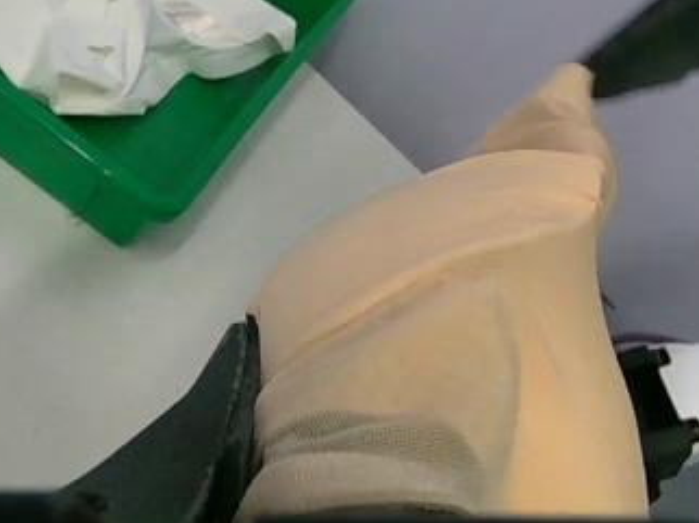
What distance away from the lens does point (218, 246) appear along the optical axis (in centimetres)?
57.8

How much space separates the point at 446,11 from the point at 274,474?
710 mm

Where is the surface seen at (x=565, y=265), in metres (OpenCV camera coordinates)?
(0.034, 0.001, 0.134)

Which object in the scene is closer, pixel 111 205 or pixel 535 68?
pixel 111 205

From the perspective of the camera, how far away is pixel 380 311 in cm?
11.8

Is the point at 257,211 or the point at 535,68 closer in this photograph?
the point at 257,211

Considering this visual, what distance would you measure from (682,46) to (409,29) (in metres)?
0.586

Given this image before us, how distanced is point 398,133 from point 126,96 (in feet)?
1.072

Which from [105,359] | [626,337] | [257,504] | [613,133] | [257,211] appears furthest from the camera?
[626,337]

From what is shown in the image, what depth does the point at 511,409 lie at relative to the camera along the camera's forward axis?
11.6 cm

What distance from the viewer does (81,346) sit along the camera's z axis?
474mm

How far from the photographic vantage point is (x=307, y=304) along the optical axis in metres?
0.126

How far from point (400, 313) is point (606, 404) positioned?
40mm

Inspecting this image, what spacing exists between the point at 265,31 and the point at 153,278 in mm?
232

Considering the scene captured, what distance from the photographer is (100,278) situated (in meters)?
0.507

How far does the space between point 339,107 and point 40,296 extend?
36.3cm

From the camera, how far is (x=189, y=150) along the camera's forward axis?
60.8 cm

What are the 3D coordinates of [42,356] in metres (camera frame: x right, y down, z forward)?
(-0.167, 0.052, 0.456)

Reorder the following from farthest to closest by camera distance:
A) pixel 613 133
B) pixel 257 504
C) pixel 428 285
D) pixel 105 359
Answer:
1. pixel 613 133
2. pixel 105 359
3. pixel 428 285
4. pixel 257 504

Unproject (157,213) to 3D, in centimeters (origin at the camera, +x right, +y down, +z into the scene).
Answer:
(-11.0, -2.8, 48.3)

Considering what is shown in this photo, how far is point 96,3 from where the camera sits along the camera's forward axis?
1.912 ft

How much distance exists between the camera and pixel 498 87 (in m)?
0.763

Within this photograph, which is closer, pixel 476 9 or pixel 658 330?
pixel 476 9
